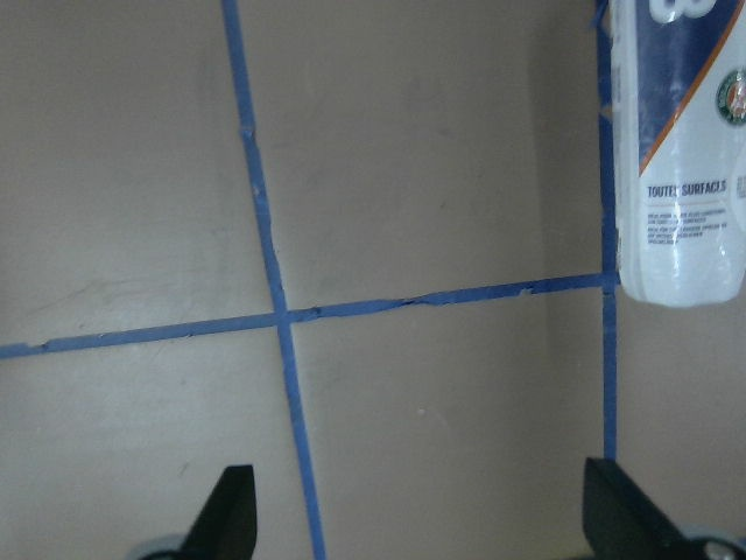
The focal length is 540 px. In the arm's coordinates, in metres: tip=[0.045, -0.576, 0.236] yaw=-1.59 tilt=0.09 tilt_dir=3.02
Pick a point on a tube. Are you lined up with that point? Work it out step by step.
Tube: pixel (684, 163)
Going straight down, the gripper lands at: (395, 303)
Gap right in the picture ≈ 0.164 m
Gap up in the picture ≈ 0.094 m
Picture right, in the arm's axes = (cos(yaw), sin(yaw)) = (cos(-1.59), sin(-1.59)) = (-0.019, -1.000)
Picture up, in the arm's axes = (-sin(yaw), cos(yaw)) = (1.000, -0.019)
Move = gap right · picture right + gap up · picture up = 0.164 · (-0.019, -1.000) + 0.094 · (1.000, -0.019) = (0.091, -0.166) m
Goal = tip + move = (0.045, -0.576) + (0.091, -0.166) = (0.136, -0.742) m
Distance to move = √(0.091² + (-0.166)²) = 0.189 m
Lined up (within 0.02 m)? 0.189 ≥ 0.02, so no
